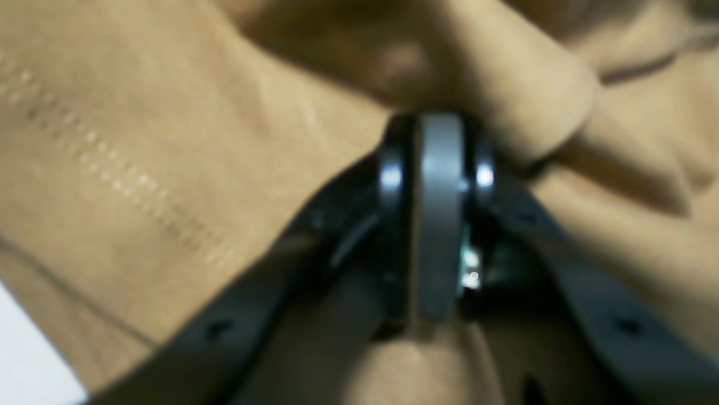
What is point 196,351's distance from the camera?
0.06m

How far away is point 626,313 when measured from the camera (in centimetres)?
6.3

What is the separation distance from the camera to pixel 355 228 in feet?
0.30

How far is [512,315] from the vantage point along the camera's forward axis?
0.09 meters

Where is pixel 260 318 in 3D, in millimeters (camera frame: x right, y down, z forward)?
(-13, 15, 68)

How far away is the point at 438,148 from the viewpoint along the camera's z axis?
9.5cm

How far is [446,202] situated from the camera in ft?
0.31

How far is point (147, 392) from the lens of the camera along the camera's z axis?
2.26 inches

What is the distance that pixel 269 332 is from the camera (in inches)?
2.63

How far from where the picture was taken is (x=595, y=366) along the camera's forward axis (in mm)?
58
